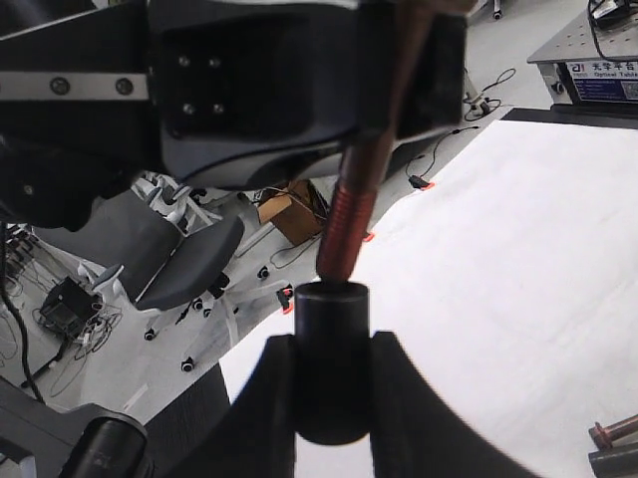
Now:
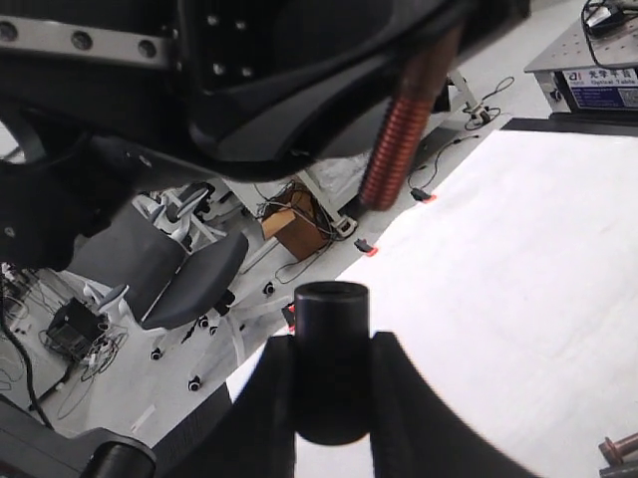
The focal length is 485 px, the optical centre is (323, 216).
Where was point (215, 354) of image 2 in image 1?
[209, 335]
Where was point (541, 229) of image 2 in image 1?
[539, 218]
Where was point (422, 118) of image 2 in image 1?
moved
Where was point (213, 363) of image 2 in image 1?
[207, 345]
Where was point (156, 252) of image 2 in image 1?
[151, 234]
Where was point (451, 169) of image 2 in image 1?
[449, 159]
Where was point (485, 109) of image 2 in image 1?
[486, 100]
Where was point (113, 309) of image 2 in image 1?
[107, 289]
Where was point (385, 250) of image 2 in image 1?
[381, 236]
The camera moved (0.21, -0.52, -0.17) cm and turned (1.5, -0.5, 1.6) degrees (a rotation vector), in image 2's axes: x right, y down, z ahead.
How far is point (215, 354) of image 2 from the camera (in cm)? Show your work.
In image 1: (209, 335)
Lens distortion: small
With the camera's turn undone = (209, 335) rotated by (-1.5, 0.5, -1.6) degrees = (216, 351)
Parallax in y = 351 - 354 = -3 px, too small to triangulate
Depth by eye ≈ 241.2 cm
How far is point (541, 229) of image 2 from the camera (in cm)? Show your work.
In image 1: (539, 218)
Lens distortion: small
With the camera's turn undone = (539, 218) rotated by (-1.5, 0.5, -1.6) degrees = (544, 225)
Parallax in y = 225 - 229 = -4 px, too small to triangulate
Depth by eye ≈ 56.3 cm
